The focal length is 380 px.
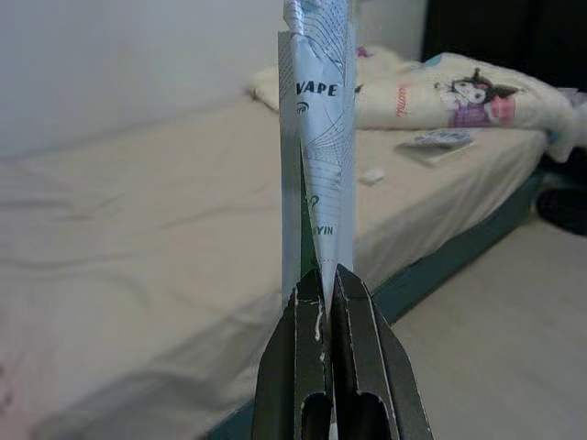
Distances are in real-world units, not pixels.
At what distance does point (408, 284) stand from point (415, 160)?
334 millimetres

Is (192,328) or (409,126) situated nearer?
(192,328)

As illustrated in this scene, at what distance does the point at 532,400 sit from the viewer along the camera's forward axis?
0.915 m

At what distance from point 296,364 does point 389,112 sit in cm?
116.0

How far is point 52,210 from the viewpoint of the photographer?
90.1cm

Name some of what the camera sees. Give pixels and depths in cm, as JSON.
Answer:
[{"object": "creased white-blue wrapper", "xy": [317, 146], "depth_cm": 10.1}]

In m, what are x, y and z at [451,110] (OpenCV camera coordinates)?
(0.462, -0.329, 1.122)

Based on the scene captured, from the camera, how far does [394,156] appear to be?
40.54 inches

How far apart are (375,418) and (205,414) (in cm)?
71.4

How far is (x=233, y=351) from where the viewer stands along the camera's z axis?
661 millimetres

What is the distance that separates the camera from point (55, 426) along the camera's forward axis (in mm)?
525

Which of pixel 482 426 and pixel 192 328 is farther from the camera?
pixel 482 426

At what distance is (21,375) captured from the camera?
560 millimetres

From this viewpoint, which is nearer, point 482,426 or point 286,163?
point 286,163

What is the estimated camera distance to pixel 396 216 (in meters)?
0.838

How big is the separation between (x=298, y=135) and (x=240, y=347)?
2.045 feet

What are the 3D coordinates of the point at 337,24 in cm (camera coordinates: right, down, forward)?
(1.1, -5.5, 10.4)

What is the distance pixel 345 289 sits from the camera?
0.089 meters
